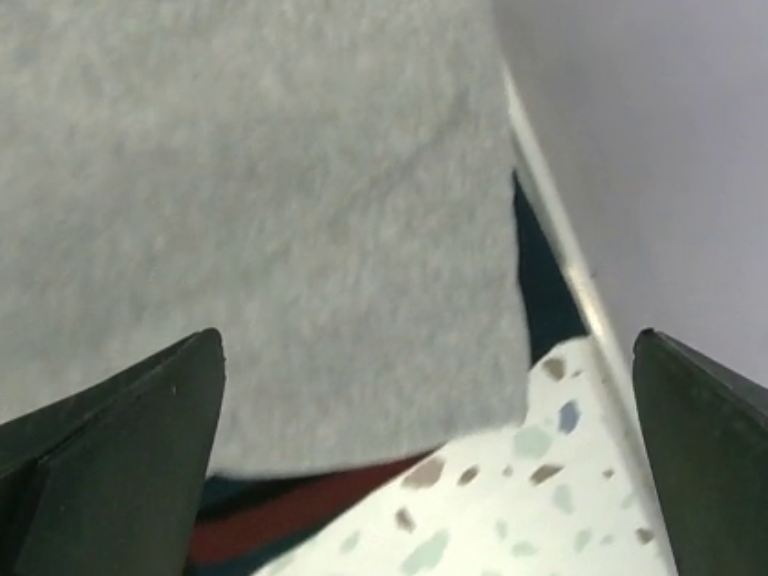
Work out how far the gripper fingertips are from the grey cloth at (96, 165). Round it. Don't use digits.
six inches
